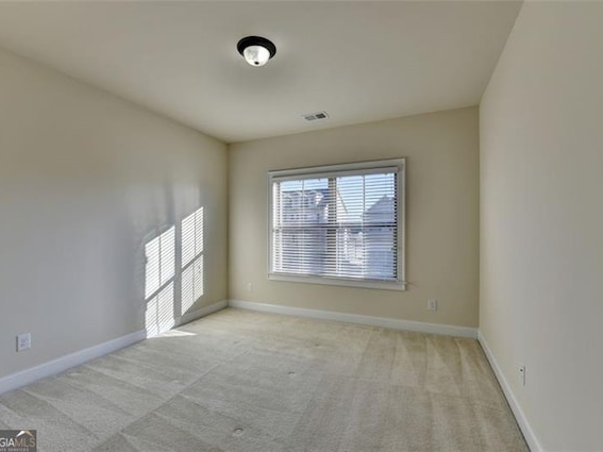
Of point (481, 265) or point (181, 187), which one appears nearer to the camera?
point (481, 265)

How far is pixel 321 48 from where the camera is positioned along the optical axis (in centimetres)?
217

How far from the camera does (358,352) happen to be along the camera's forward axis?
9.41 feet

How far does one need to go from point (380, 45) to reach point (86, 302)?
3.42m

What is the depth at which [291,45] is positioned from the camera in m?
2.14

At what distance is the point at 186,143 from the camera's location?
3.86m

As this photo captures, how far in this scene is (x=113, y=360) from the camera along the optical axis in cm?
276

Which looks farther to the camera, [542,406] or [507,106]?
[507,106]

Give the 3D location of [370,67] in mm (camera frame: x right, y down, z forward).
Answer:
(599, -1363, 2419)

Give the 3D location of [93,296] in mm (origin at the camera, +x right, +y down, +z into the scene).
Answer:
(-2009, 680, 2810)

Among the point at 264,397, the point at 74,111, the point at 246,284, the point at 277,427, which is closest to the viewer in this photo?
the point at 277,427

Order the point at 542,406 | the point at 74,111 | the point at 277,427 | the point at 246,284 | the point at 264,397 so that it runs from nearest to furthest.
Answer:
the point at 542,406
the point at 277,427
the point at 264,397
the point at 74,111
the point at 246,284

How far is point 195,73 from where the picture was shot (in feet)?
8.46

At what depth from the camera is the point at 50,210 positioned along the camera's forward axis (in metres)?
2.51

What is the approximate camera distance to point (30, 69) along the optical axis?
7.88 feet

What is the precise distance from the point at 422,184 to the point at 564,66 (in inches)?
85.6

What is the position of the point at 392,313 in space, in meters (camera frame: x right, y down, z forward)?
(1.15, 1.09, 3.51)

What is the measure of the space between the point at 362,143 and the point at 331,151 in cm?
43

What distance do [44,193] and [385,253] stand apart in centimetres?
348

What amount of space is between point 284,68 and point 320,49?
406mm

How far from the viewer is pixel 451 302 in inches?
127

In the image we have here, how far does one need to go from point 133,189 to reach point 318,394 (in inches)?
110

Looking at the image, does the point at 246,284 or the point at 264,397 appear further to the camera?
the point at 246,284
